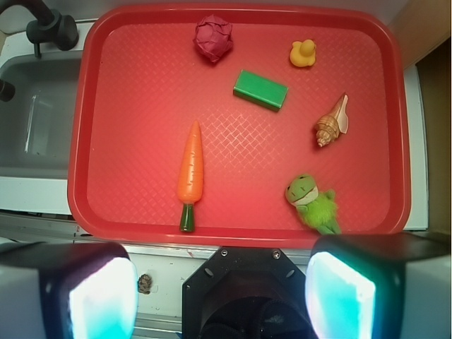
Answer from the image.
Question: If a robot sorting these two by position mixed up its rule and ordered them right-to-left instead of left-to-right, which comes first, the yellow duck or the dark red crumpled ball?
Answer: the yellow duck

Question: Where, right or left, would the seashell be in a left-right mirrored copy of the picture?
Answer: left

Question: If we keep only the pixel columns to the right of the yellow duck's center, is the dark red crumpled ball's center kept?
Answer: no

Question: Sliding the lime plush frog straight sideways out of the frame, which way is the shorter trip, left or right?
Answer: right

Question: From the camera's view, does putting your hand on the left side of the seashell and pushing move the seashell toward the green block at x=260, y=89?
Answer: no

